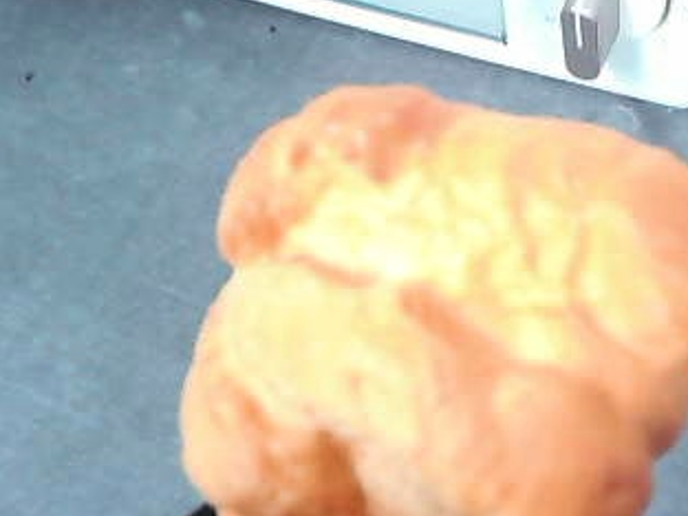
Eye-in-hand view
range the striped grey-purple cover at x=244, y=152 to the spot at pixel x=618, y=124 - not visible
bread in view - yes
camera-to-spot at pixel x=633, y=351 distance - 85 mm
